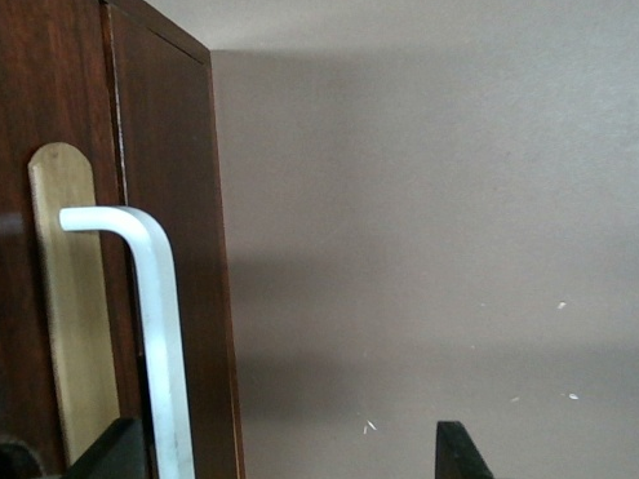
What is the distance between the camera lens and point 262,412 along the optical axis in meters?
0.324

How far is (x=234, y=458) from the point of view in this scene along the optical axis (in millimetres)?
311

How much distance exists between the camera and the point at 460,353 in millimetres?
298

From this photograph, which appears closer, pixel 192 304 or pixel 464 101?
pixel 192 304

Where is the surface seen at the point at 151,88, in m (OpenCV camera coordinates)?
(-0.077, -0.069, 0.232)

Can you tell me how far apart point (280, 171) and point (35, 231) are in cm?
17.3

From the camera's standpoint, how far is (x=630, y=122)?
271 millimetres

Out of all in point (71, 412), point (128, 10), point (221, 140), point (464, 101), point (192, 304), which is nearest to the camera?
point (71, 412)

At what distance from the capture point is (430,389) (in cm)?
30.3

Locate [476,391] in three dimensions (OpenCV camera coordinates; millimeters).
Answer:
(95, 92, 298)

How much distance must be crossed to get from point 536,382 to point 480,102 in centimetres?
16.6

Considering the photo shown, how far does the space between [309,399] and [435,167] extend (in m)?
0.165

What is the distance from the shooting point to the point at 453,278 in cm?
29.5

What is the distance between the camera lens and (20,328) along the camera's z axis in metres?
0.141

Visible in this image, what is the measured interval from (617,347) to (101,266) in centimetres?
27.5

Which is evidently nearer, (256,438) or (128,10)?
(128,10)

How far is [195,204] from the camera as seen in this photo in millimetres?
273
